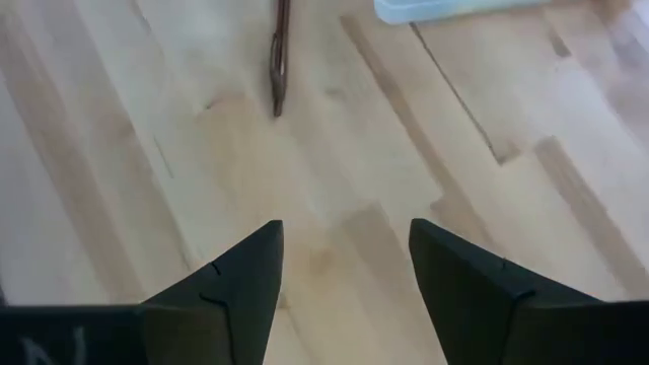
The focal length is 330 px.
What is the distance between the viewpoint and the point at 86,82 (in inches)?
10.23

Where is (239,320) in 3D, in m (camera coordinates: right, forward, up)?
(-0.016, 0.063, -0.027)

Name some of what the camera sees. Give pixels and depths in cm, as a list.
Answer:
- pen [279, 56]: 25.0 cm

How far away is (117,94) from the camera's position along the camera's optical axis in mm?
257

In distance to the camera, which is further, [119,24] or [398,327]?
[119,24]

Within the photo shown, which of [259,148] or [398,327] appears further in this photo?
[259,148]

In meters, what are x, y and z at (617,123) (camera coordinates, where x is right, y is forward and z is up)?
(0.204, 0.228, 0.041)

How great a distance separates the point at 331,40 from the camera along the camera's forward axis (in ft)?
0.820

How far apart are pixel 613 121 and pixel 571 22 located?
7.7 centimetres

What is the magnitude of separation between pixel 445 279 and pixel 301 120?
18.2cm

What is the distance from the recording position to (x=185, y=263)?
0.237 metres

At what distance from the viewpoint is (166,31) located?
26.0 centimetres

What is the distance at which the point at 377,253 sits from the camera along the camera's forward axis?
0.752 feet

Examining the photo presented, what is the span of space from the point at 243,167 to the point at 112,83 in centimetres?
12.8

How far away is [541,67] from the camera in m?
0.236

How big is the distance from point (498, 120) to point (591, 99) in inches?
2.62

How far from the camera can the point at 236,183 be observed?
0.242 meters

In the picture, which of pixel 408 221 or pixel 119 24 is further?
pixel 119 24
